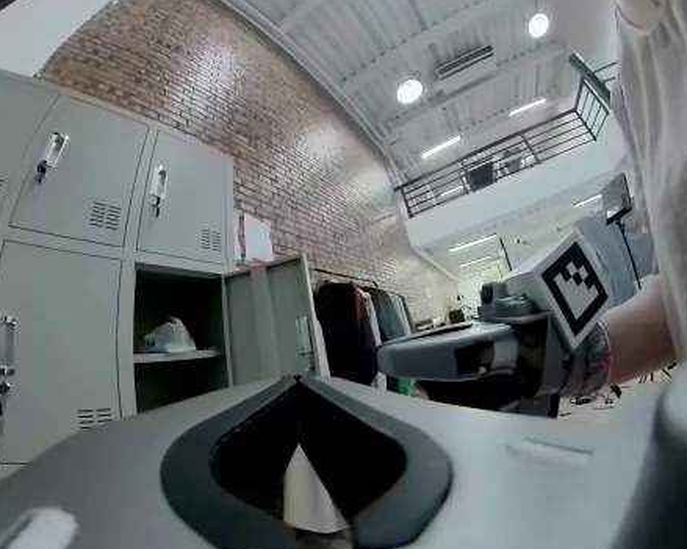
**Which of the two, the spot at pixel (132,135) or the spot at pixel (390,232), is further from the camera?**
the spot at pixel (390,232)

**For this image, determine the depth of the spot at pixel (313,251). Give it in feet. A rough figure will do.**
6 ft

**23 ft — is the spot at pixel (399,64) closer than that to the camera? Reply YES or NO.**
YES

**the camera and the spot at pixel (237,232) more than 7 ft apart? Reply YES or NO.**
NO

**Next: the spot at pixel (418,224) or the spot at pixel (201,110), which is closer to the camera?**
the spot at pixel (201,110)

